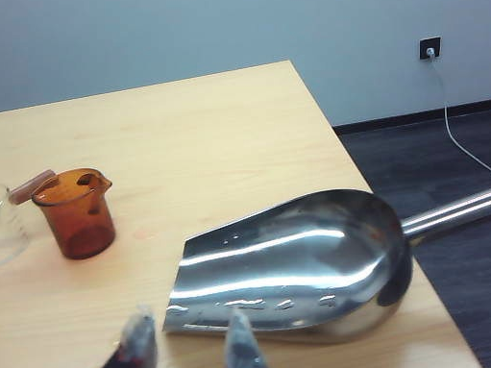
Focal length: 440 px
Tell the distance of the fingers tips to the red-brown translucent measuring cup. roughly 29.5cm
